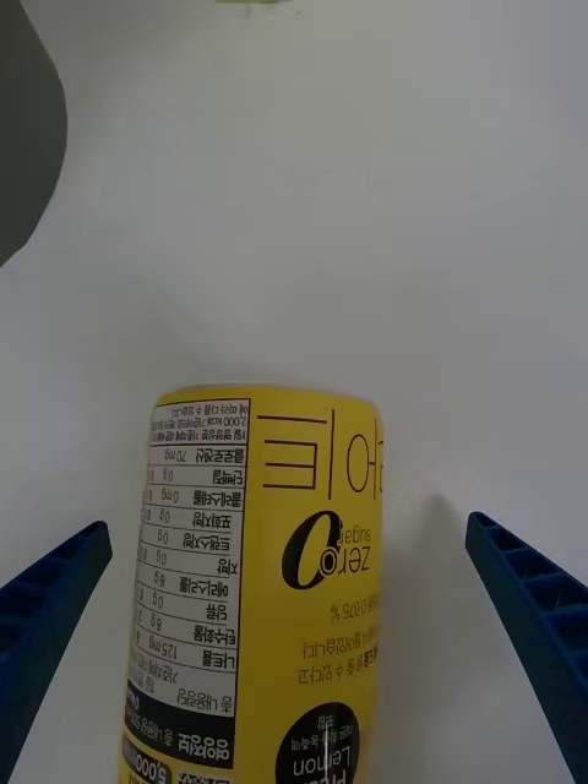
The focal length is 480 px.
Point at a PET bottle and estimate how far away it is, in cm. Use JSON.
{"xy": [262, 551], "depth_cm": 10.2}
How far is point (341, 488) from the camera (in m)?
0.109
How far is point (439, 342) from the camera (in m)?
0.163
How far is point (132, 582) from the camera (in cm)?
15.6
